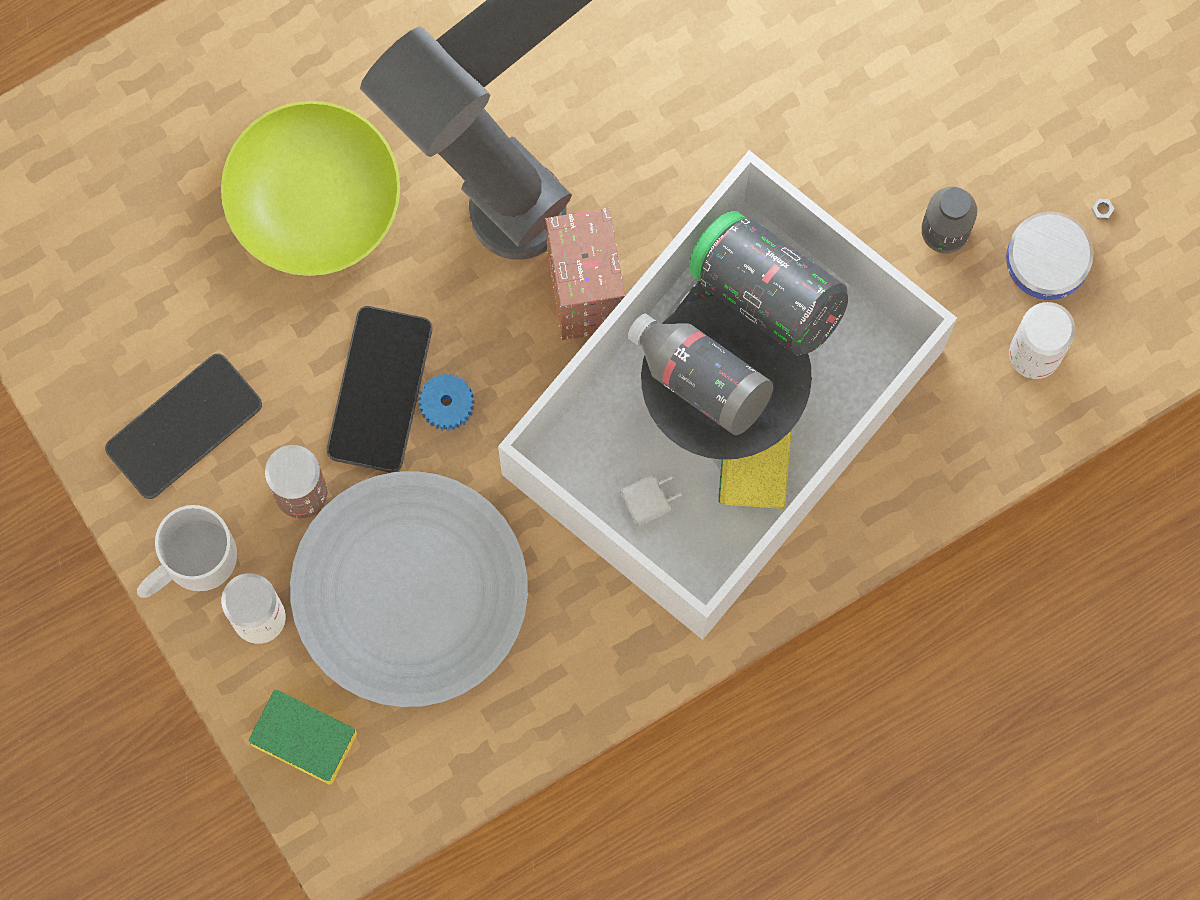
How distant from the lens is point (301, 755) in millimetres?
4309

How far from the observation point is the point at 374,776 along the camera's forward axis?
434.4 cm

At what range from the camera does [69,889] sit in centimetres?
509.6

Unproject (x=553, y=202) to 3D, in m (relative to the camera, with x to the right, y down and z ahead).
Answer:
(-0.046, -0.242, 4.308)

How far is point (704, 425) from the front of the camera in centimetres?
431.4

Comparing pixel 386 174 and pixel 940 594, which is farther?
pixel 940 594

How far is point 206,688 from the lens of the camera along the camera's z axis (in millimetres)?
4358

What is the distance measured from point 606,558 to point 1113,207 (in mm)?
624

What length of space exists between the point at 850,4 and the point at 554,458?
557mm

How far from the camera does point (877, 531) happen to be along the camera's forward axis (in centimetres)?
438.5

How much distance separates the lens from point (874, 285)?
14.252 ft

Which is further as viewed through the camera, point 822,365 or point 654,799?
point 654,799

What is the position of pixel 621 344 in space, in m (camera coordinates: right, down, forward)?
(0.022, -0.106, 4.406)

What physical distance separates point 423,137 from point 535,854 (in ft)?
5.302

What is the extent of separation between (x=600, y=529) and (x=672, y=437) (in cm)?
14.0

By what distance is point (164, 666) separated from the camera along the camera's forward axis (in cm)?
514.0

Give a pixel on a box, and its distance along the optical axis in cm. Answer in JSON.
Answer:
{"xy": [583, 270], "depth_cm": 425.6}
